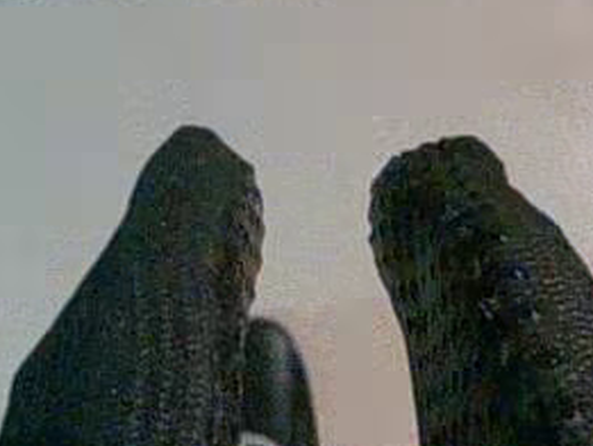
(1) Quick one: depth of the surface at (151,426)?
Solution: 2.5 in
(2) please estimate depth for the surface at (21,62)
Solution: 25.5 in
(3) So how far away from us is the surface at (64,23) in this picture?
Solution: 25.5 in
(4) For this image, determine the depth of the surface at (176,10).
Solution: 25.5 in
